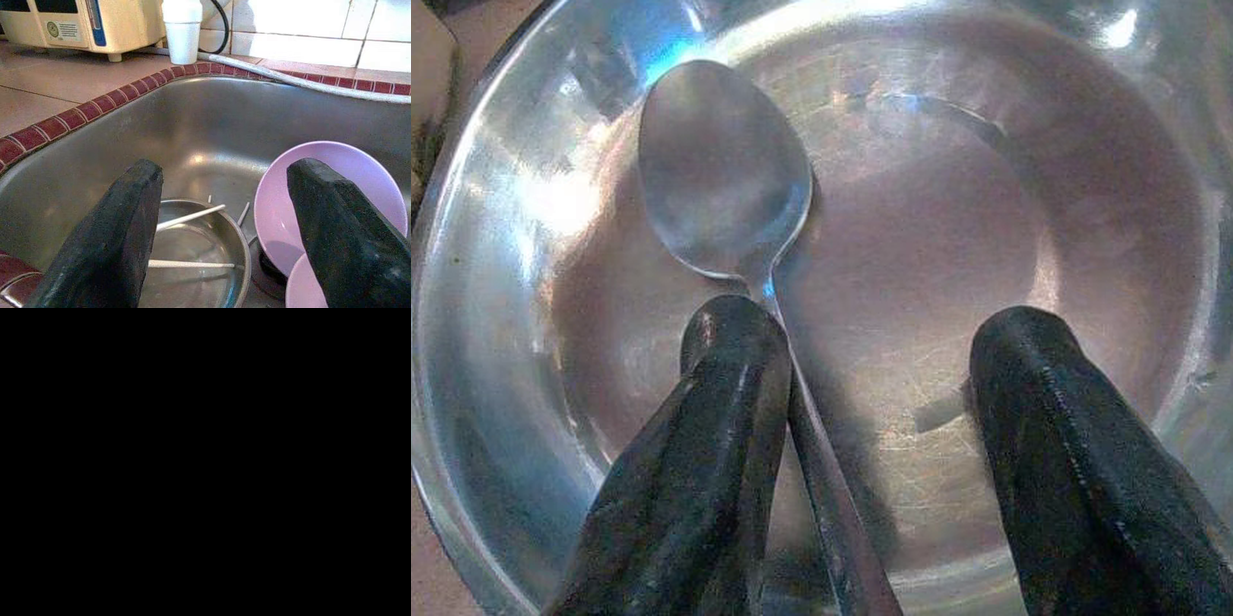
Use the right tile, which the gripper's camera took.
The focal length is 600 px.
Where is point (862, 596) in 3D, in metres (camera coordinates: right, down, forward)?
(0.005, 0.033, 0.067)

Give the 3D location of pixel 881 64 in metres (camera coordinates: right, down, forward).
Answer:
(0.015, -0.061, 0.147)

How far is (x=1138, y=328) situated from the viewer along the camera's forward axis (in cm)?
11.1

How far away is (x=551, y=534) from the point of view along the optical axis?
0.107m

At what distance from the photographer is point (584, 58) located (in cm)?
14.2

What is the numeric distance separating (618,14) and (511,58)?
0.087ft

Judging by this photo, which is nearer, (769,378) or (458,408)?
(769,378)

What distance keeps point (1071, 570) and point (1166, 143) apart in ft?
0.321

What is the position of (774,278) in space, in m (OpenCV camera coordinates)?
(-0.011, -0.006, 0.131)

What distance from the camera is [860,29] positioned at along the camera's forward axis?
147mm

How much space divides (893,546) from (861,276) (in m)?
0.056

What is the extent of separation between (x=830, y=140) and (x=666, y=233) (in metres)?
0.046

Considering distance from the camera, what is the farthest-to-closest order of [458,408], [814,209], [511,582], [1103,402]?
[814,209] > [458,408] > [511,582] > [1103,402]

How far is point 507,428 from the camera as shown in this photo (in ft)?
0.400

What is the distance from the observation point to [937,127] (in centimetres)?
14.2

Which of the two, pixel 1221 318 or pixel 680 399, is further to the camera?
pixel 1221 318

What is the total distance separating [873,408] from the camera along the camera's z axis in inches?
4.60

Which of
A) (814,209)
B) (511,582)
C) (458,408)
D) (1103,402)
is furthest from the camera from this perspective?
(814,209)

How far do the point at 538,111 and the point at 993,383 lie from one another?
12.2 cm

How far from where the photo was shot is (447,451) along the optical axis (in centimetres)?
10.9

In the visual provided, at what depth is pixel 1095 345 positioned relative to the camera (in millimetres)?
111

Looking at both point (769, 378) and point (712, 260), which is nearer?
point (769, 378)

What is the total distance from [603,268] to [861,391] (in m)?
0.070
